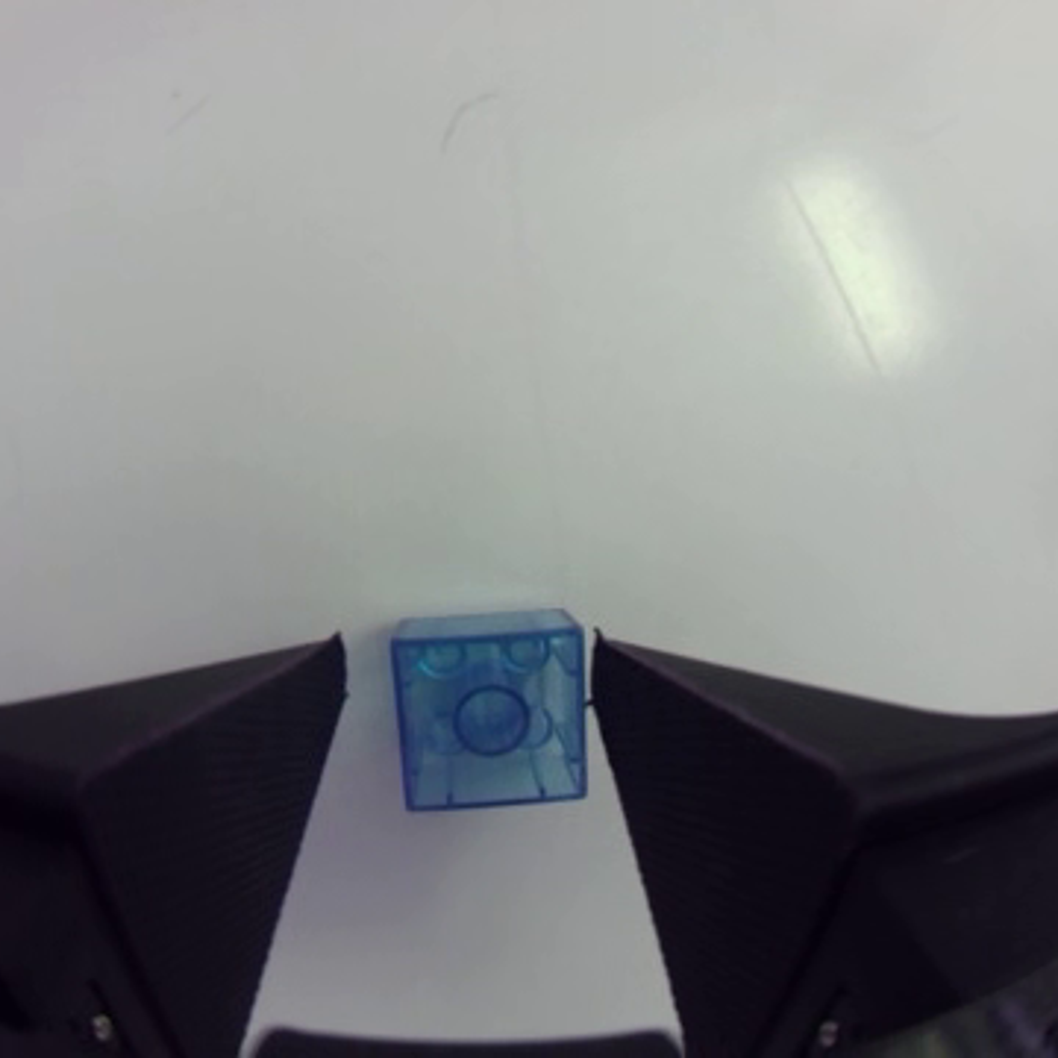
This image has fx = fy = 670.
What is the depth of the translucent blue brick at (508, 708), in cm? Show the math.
Real size ≈ 3.1 cm
Opposite edges: (401, 716), (583, 704)
Size in pixels = √((583 - 401)² + (716 - 704)²) = 182 px
Depth = focal length × real size / size in pixels = 670 × 3.1 / 182 = 11.4 cm
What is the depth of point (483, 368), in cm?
12.8
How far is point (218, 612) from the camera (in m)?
0.13
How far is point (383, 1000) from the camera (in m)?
0.12
